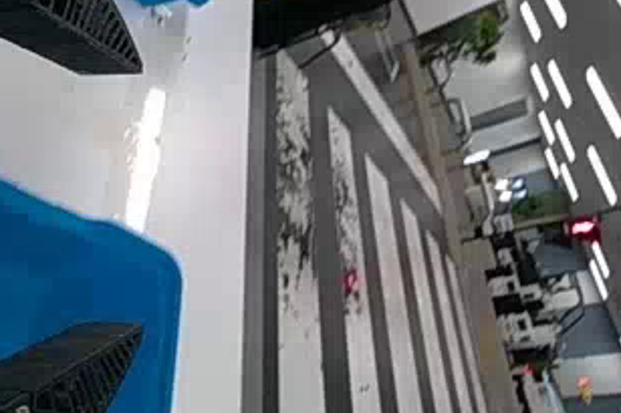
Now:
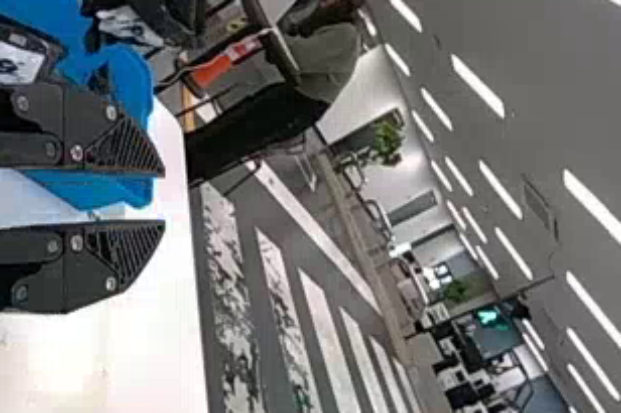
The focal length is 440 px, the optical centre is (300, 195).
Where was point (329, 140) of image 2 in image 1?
[420, 29]
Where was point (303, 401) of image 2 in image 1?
[350, 272]
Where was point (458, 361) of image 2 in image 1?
[513, 272]
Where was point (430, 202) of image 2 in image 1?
[520, 111]
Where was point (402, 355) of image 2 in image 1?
[455, 254]
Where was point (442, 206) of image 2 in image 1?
[533, 117]
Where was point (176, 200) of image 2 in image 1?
[238, 26]
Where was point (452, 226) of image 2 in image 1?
[539, 140]
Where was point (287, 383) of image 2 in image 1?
[336, 252]
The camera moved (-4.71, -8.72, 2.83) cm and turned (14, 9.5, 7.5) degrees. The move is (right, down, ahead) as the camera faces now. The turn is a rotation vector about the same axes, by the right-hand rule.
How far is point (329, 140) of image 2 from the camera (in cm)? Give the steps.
Same point in image 1: (420, 29)
Lens distortion: small
Corrected for the turn = (420, 29) rotated by (-14, -9.5, -7.5) degrees = (326, 138)
Parallax in x = 326 - 329 = -3 px, too small to triangulate
Depth by eye ≈ 757.1 cm
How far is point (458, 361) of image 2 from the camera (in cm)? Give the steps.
Same point in image 1: (513, 272)
Lens distortion: small
Corrected for the turn = (513, 272) rotated by (-14, -9.5, -7.5) degrees = (455, 356)
Parallax in y = 356 - 361 = -5 px, too small to triangulate
Depth by eye ≈ 725.2 cm
